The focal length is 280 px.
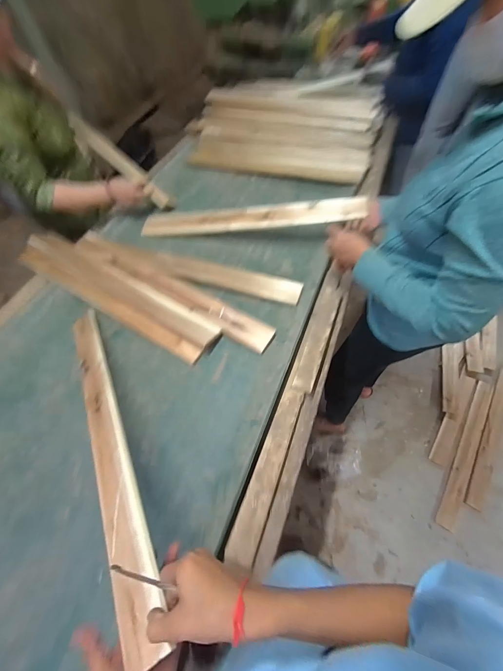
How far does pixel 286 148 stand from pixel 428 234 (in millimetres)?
901

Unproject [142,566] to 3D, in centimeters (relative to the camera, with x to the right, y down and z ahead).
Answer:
(-13.1, 27.6, 33.1)

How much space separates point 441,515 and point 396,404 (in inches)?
19.06

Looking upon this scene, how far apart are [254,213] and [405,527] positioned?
4.540 ft

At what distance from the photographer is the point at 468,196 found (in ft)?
1.32

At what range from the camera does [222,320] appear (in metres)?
0.74

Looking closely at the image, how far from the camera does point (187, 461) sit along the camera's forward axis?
59.7cm

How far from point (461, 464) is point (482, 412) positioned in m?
0.31

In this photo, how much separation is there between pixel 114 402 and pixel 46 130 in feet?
3.12

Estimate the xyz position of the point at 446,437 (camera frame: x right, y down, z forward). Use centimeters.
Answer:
(92.9, 48.7, 132.2)

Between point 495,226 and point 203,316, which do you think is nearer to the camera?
point 495,226

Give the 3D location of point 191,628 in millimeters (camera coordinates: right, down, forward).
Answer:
(-57, 277, 263)

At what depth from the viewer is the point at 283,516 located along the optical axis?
534 millimetres

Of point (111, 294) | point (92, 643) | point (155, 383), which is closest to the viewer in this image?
point (92, 643)

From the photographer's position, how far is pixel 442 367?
1.50m

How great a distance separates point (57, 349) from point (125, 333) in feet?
0.64

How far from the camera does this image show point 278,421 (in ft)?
1.99

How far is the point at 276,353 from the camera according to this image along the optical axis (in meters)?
0.68

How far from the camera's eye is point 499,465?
1253 millimetres

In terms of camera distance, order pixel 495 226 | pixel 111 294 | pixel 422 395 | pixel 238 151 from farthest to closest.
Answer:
pixel 422 395 > pixel 238 151 > pixel 111 294 > pixel 495 226

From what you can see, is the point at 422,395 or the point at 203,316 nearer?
the point at 203,316

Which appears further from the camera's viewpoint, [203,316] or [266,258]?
[266,258]

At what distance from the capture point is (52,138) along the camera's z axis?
2.985ft
